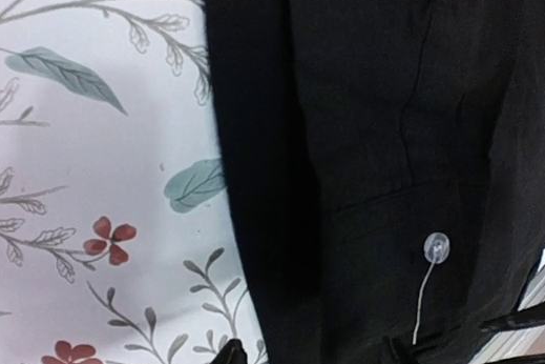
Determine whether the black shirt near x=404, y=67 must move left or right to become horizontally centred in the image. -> Left
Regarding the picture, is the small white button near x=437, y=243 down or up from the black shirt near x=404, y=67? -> Down
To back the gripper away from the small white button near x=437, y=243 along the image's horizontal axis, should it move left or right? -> Left
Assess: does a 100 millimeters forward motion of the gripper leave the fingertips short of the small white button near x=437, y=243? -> No
